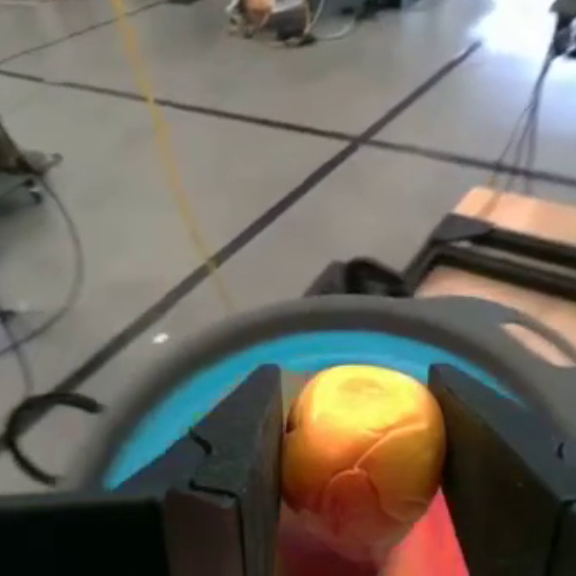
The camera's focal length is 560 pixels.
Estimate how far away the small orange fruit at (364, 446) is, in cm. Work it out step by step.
Physical size ≈ 3.2 cm
Opposite edges: (346, 558), (377, 367)
Apparent size = √((377 - 346)² + (558 - 367)²) = 193 px
Distance = focal length · physical size / apparent size = 560 · 3.2 / 193 = 9.3 cm
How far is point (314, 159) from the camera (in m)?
2.670
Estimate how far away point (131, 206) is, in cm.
254.1
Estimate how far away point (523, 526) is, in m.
0.070
